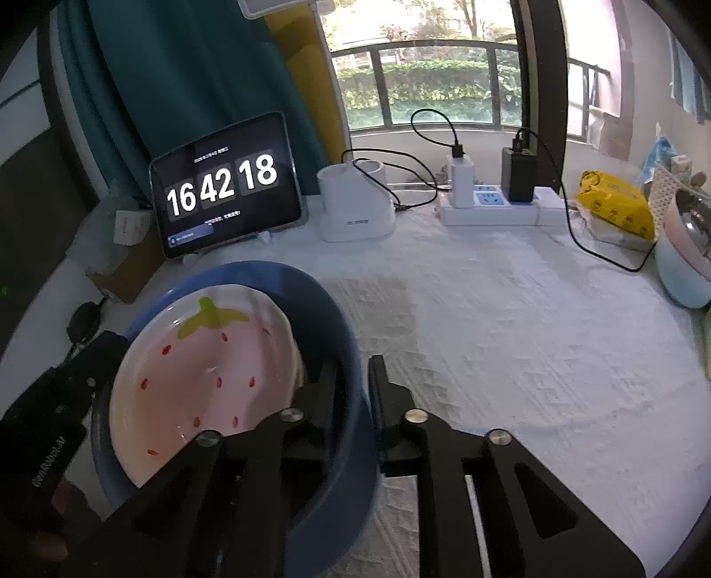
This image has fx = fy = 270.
**What depth does the camera see the plate at (200, 365) at? Round it.**
15 cm

**Is the camera closer to the power strip at (493, 209) than to the point at (209, 502)? True or false?**
false

**The point at (207, 316) is how far from the camera? Round it.**
15 cm

**Which has the larger depth value, the point at (350, 303) or the point at (418, 370)?**
the point at (350, 303)

**is the camera less than 6.6 cm away from the point at (507, 421)
True or false?**
false

**Measure the point at (207, 316) to the power strip at (493, 209), straight line. Round it.**
33 cm

